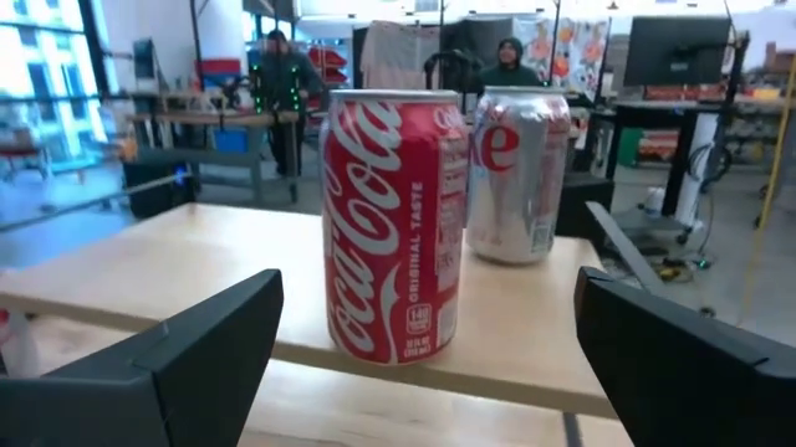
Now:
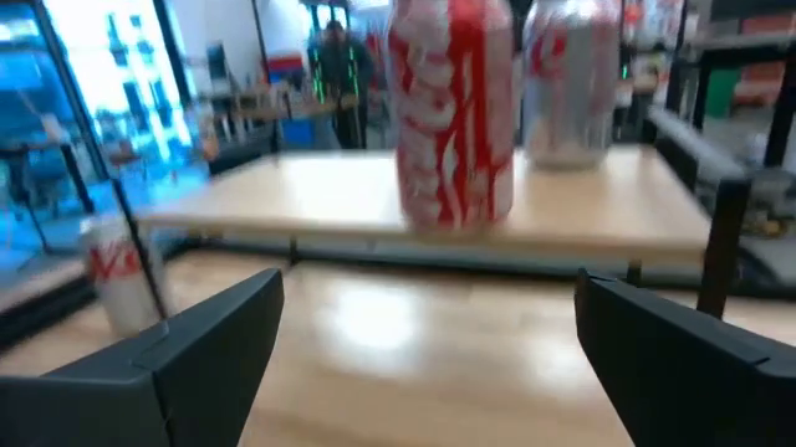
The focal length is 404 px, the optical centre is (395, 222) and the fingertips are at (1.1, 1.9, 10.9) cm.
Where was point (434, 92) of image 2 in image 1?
[376, 215]
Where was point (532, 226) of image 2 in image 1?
[476, 360]
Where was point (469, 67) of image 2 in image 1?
[419, 193]
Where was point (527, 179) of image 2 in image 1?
[468, 270]
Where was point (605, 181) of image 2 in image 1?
[548, 283]
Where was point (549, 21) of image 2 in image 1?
[501, 115]
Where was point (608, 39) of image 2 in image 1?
[558, 143]
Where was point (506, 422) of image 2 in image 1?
out of view
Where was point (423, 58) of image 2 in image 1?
[365, 175]
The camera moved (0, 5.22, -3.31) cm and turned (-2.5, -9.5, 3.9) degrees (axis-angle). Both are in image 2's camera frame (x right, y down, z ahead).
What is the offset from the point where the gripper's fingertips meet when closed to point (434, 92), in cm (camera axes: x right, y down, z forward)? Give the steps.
In image 1: (376, 215)
Lens distortion: small
Corrected for the turn = (376, 215) rotated by (2.5, 9.5, -3.9) degrees = (442, 196)
Disparity in y = 196 - 92 = 104 px
Pixels from centre = 196 - 222 = -26 px
Depth = (focal length * move down - pixels from centre * move ahead) / disparity = (404 * 5.22 - (-26) * (-3.31)) / 104 = (2108.88 - 86.06) / 104 = 2022.82 / 104 = 19.5 cm
Right of the camera = (x - centre x) * depth / focal length = (434 - 395) * 19.5 / 404 = 1.9 cm
Down from the camera = (y - centre y) * depth / focal length = (92 - 222) * 19.5 / 404 = -6.3 cm
From the fingertips = (right, down, depth) - fingertips = (1.9, -6.3, 19.5) - (1.1, 1.9, 10.9) = (0.8, -8.2, 8.6) cm
Would the fingertips close on that exact spot? no
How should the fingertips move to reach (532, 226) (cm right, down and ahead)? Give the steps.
In image 1: (476, 360)
Lens distortion: small
Corrected for the turn = (476, 360) rotated by (2.5, 9.5, -3.9) degrees = (556, 339)
Disparity in y = 339 - 226 = 113 px
Pixels from centre = 339 - 222 = 117 px
Depth = (focal length * move down - pixels from centre * move ahead) / disparity = (404 * 5.22 - 117 * (-3.31)) / 113 = (2108.88 - (-387.27)) / 113 = 2496.15 / 113 = 22.1 cm
Right of the camera = (x - centre x) * depth / focal length = (532 - 395) * 22.1 / 404 = 7.5 cm
Down from the camera = (y - centre y) * depth / focal length = (226 - 222) * 22.1 / 404 = 0.2 cm
From the fingertips = (right, down, depth) - fingertips = (7.5, 0.2, 22.1) - (1.1, 1.9, 10.9) = (6.4, -1.7, 11.2) cm
Would the fingertips close on that exact spot? no
